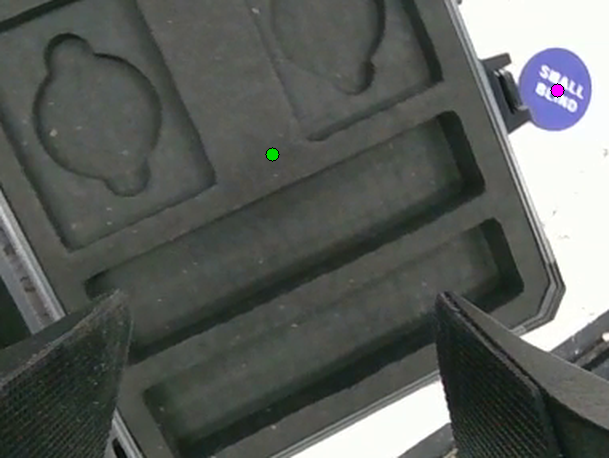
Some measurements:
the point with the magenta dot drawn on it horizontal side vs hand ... right
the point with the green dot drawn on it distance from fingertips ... 12.1 centimetres
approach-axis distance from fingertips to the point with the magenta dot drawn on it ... 20.8 centimetres
